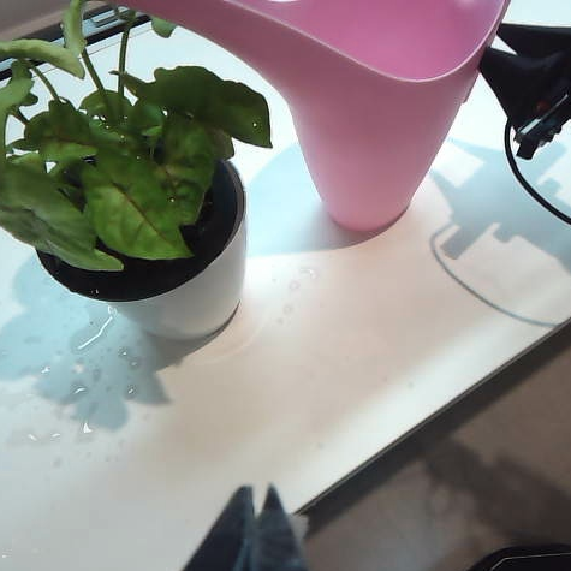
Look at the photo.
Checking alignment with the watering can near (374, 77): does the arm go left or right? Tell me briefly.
With the gripper as reference, the watering can near (374, 77) sits to the right.
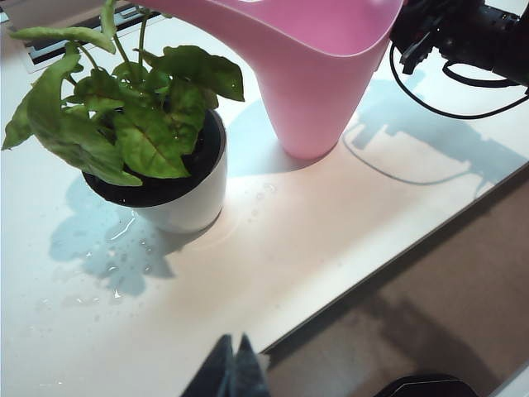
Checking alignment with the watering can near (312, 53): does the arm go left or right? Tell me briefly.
With the gripper as reference, the watering can near (312, 53) sits to the right.
